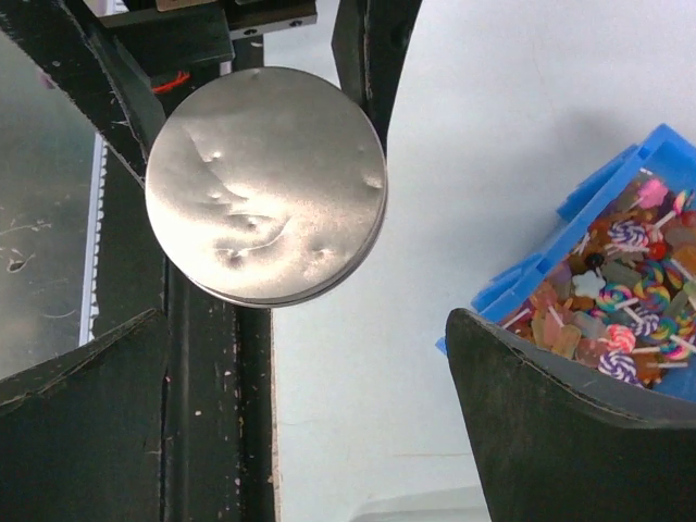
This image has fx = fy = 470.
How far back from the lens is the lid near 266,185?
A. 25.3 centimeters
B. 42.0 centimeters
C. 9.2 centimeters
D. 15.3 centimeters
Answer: D
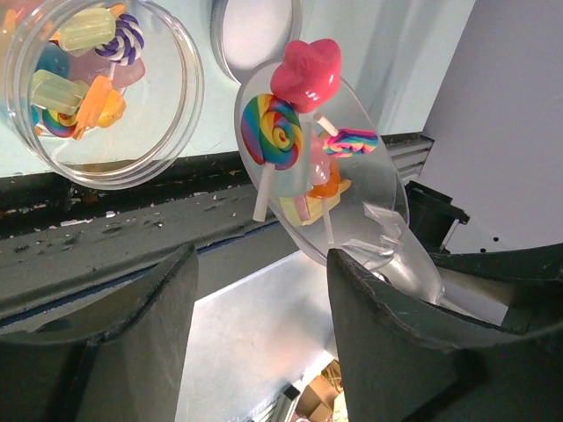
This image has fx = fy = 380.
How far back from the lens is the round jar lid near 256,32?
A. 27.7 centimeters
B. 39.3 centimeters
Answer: A
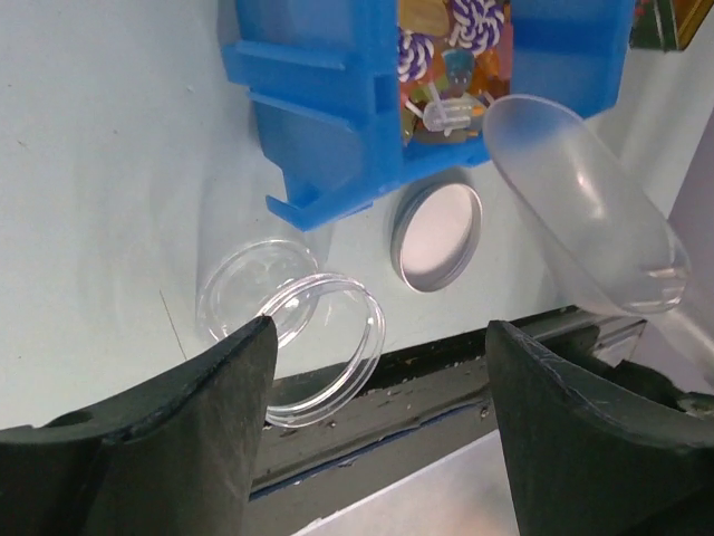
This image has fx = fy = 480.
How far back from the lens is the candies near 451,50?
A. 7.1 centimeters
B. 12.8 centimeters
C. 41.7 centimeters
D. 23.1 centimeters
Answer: D
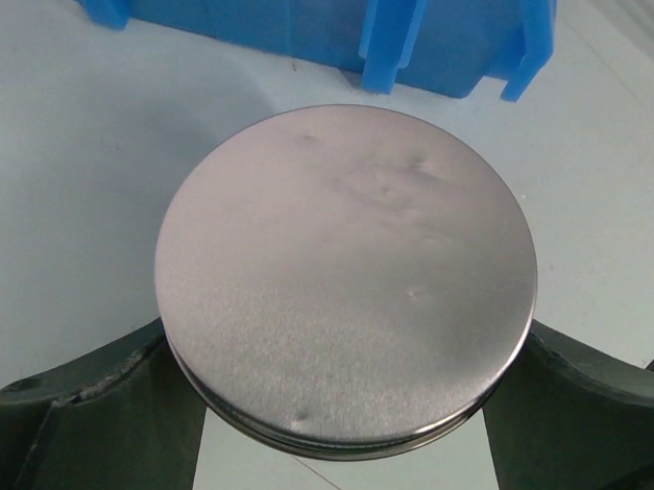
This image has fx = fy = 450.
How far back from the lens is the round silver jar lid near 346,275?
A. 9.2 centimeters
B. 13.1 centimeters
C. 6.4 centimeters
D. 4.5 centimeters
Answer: A
